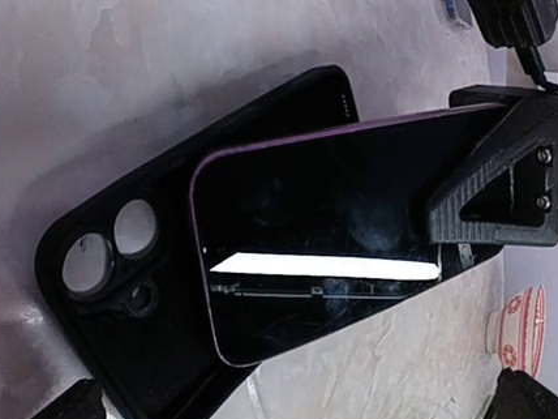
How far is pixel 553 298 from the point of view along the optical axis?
586 millimetres

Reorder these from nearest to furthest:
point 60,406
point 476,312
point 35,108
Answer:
point 60,406
point 35,108
point 476,312

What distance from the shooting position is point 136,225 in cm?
12.4

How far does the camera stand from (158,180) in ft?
0.418

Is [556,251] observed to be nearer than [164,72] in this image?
No

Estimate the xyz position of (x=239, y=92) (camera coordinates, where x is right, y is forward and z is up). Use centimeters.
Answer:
(-1.4, 16.2, 4.2)

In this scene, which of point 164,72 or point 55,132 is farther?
point 164,72

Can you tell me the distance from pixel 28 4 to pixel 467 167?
0.156 m

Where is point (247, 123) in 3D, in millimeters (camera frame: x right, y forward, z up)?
(-11, 158, 30)

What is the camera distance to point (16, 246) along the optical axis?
0.098 metres

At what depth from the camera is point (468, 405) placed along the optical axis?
42.1 centimetres

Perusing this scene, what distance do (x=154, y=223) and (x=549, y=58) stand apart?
7.23 inches

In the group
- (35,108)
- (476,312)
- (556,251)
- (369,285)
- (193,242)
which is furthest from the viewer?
(556,251)

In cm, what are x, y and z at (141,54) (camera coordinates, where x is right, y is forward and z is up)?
(-4.1, 12.7, 4.5)

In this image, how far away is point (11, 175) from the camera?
0.097 m

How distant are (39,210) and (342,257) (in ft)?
0.311

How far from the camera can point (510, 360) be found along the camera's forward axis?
1.439 ft

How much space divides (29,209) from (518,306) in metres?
0.480

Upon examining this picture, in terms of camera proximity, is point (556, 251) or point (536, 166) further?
point (556, 251)

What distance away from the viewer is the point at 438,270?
0.178 metres

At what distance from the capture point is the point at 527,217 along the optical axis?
183 millimetres

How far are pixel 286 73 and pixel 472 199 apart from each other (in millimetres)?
91

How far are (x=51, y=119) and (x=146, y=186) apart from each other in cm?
3.2
